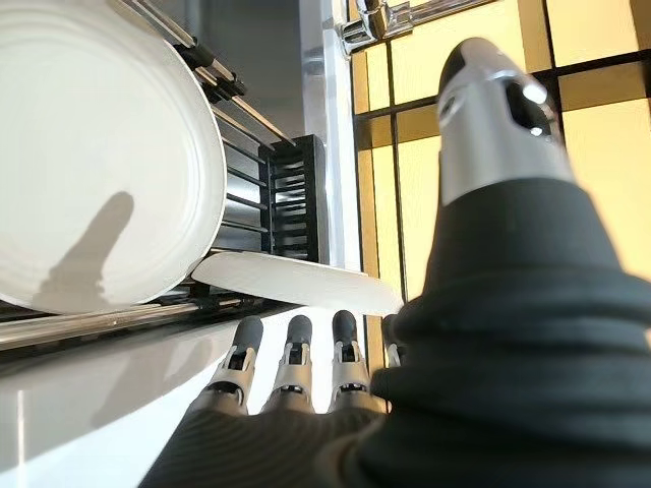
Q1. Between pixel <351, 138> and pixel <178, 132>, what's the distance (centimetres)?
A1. approximately 30.1cm

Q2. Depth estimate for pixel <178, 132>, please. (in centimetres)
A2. approximately 24.9cm

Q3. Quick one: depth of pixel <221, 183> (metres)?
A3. approximately 0.276m

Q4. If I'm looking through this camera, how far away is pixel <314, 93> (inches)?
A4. approximately 17.2in

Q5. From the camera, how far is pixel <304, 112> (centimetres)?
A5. approximately 42.4cm

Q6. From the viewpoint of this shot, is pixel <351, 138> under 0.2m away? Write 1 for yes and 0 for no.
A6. 0

